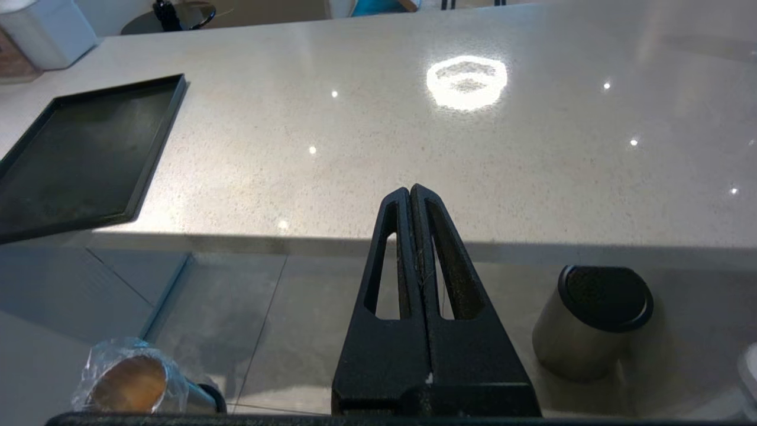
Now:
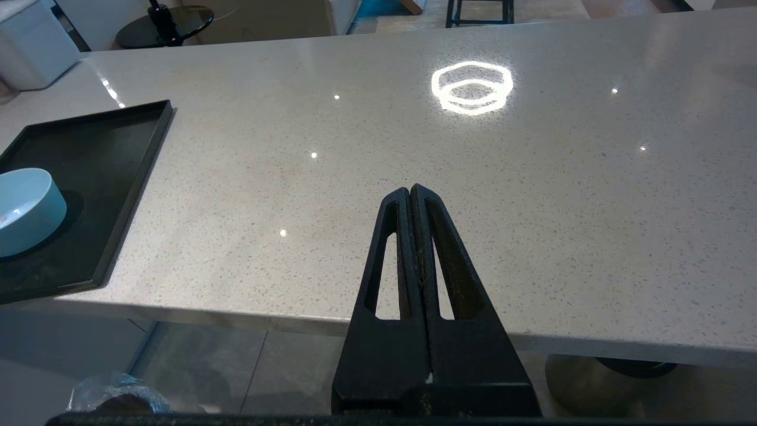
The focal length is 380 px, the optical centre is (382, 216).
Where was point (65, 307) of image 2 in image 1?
[101, 239]
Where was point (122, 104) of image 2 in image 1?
[140, 79]
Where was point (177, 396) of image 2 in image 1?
[184, 367]
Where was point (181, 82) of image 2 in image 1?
[193, 60]
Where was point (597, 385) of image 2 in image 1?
[578, 344]
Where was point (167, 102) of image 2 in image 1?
[181, 75]
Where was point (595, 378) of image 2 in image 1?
[576, 337]
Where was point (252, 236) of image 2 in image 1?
[261, 179]
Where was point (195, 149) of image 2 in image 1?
[208, 114]
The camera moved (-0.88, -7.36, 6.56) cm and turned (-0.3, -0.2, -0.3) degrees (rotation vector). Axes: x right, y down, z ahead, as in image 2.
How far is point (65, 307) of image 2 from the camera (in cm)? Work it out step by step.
Same point in image 1: (101, 239)
Lens distortion: small
With the camera's turn undone = (101, 239) rotated by (0.3, 0.2, 0.3) degrees = (103, 235)
Disparity in y = 235 - 307 = -72 px
Pixels from centre = 235 - 216 = 19 px
Depth = (focal length * move down - pixels from centre * move ahead) / disparity = (380 * (-7.36) - 19 * 6.56) / (-72) = (-2796.8 - 124.64) / (-72) = -2921.44 / (-72) = 40.6 cm
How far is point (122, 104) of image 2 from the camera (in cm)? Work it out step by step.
Same point in image 1: (140, 79)
Lens distortion: small
With the camera's turn undone = (140, 79) rotated by (0.3, 0.2, 0.3) degrees = (142, 76)
Disparity in y = 76 - 104 = -28 px
Pixels from centre = 76 - 216 = -140 px
Depth = (focal length * move down - pixels from centre * move ahead) / disparity = (380 * (-7.36) - (-140) * 6.56) / (-28) = (-2796.8 - (-918.4)) / (-28) = -1878.4 / (-28) = 67.1 cm
